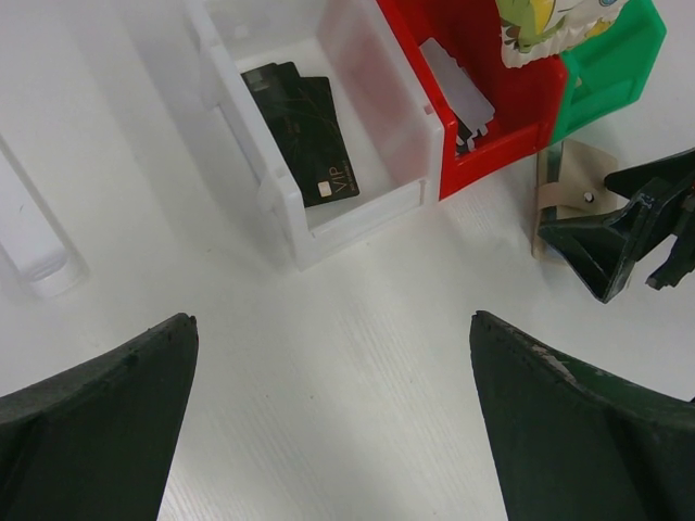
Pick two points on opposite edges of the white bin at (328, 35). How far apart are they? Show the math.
Actual size ≈ 12.9 cm
Edge pixels: (236, 141), (401, 52)
Size in pixels = √((401 − 236)² + (141 − 52)²) = 187 px
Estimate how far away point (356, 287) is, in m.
0.358
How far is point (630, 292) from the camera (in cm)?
43.0
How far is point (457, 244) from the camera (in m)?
0.388
